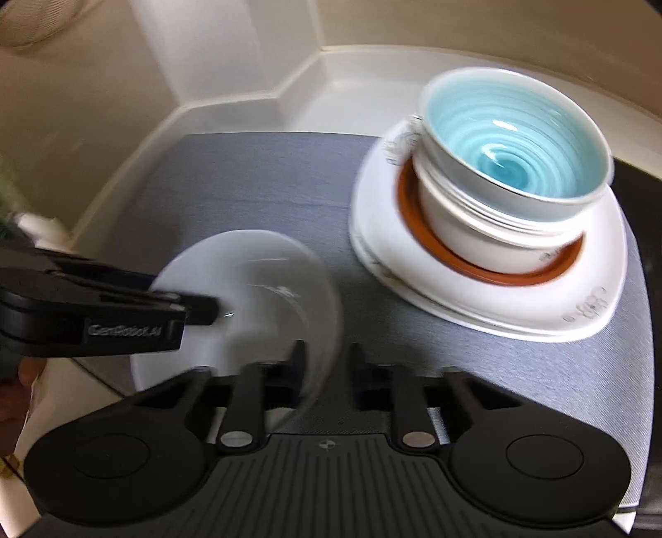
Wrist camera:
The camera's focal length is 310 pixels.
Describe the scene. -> A stack of bowls, the top one with a turquoise interior, sits on white plates on a grey mat. To the left, a black gripper labelled GenRobot.AI is at the edge of a whitish bowl, with part of a hand visible behind it. Another black gripper fills the bottom of the view.
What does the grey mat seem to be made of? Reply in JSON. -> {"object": "grey mat", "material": "fabric"}
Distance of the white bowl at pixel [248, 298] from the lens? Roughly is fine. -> 6in from the camera.
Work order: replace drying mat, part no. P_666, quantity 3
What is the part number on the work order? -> The part number is P_666.
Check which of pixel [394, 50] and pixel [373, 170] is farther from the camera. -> Pixel [394, 50], by depth.
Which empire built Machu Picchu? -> Machu Picchu was built by the Inca Empire.
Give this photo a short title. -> Grippers and Stacked Dishes
